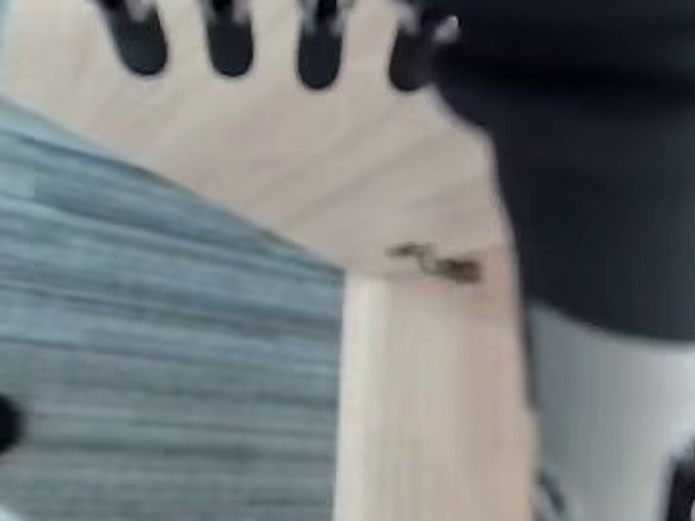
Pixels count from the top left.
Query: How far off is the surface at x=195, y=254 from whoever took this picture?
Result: Estimated at 64.1 centimeters.
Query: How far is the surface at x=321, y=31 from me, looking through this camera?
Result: The surface at x=321, y=31 sits about 14.1 centimeters away.
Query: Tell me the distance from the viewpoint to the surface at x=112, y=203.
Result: I'd estimate 60.0 centimeters.
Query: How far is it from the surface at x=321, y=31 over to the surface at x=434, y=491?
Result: Looks like 63.7 centimeters.
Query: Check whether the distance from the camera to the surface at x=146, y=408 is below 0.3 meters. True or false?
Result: false
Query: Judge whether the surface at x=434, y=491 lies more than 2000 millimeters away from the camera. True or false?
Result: false
